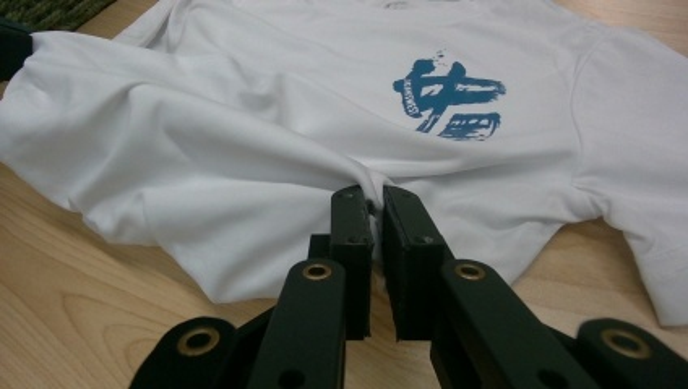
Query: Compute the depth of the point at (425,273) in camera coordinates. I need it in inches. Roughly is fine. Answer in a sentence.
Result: The camera's distance to the point at (425,273) comes out to 3 inches.
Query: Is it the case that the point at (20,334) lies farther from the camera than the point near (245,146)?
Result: yes
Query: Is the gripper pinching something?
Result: Yes, the gripper is pinching a fold of the shirt.
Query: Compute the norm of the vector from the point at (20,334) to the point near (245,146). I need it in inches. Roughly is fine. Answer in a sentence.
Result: The 3D distance between the point at (20,334) and the point near (245,146) comes to 5 inches.
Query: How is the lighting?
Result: Somewhat dim and soft.
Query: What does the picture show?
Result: Black gripper jaws hold a fold of a white T-shirt with a blue print, lying on a light wood-look surface.
